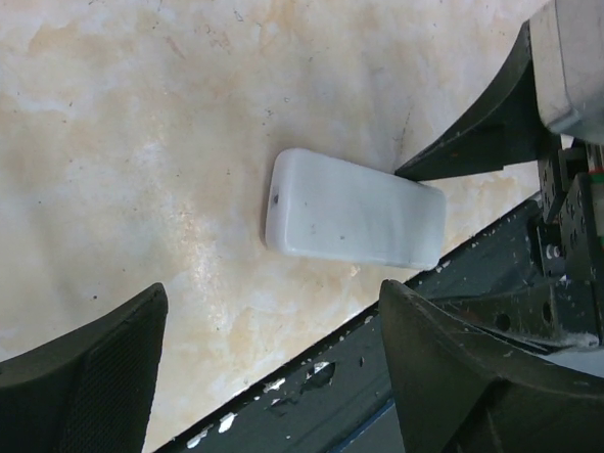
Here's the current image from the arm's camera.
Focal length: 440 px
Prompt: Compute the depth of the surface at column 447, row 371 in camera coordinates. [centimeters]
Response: The estimated depth of the surface at column 447, row 371 from the camera is 9.3 centimeters.

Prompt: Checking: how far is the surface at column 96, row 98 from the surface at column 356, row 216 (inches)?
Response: The straight-line distance between the surface at column 96, row 98 and the surface at column 356, row 216 is 5.5 inches.

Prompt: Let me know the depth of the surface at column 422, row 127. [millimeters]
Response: The range from the camera to the surface at column 422, row 127 is 304 millimeters.

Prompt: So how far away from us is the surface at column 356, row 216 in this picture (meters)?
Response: In this image, the depth of the surface at column 356, row 216 is roughly 0.245 meters.

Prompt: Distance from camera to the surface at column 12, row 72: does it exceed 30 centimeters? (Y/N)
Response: N

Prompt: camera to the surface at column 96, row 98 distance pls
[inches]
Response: The estimated depth of the surface at column 96, row 98 from the camera is 6.9 inches.

